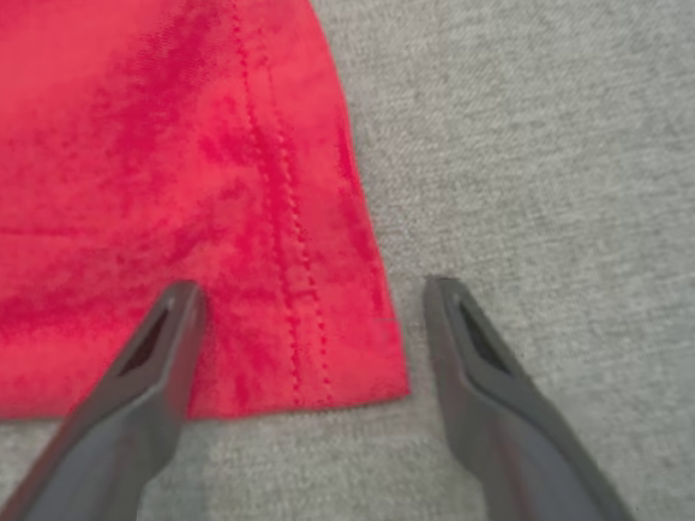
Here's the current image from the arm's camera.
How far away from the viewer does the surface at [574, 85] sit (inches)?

4.4

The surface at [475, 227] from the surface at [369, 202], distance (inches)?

0.7

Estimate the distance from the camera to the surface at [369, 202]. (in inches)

4.2

